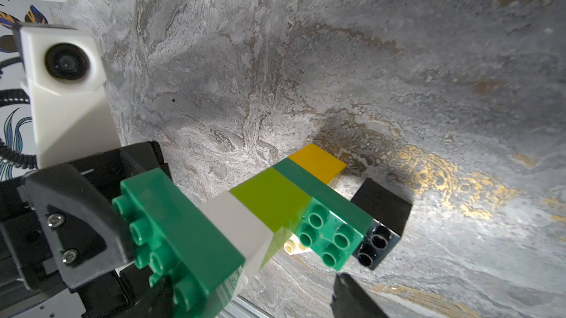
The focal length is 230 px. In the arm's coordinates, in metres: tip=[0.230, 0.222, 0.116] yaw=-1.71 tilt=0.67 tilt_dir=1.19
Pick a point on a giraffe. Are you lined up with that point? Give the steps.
Giraffe: pixel (273, 197)
Going straight down, the gripper lands at: (313, 227)
Offset right in the image ≈ -0.017 m
Offset up in the image ≈ 0.020 m
Image right, in the arm's axes = (cos(yaw), sin(yaw)) = (cos(-1.71), sin(-1.71)) = (-0.139, -0.990)
Image up, in the arm's axes = (-sin(yaw), cos(yaw)) = (0.990, -0.139)
Move = offset right * image right + offset up * image up = -0.017 * (-0.139, -0.990) + 0.020 * (0.990, -0.139) = (0.022, 0.014) m
Target = tip + move = (0.230, 0.222) + (0.022, 0.014) = (0.252, 0.236) m
Length of the move = sqrt(0.022^2 + 0.014^2) = 0.026 m
Lined up (within 0.02 m)? 0.026 >= 0.02, so no
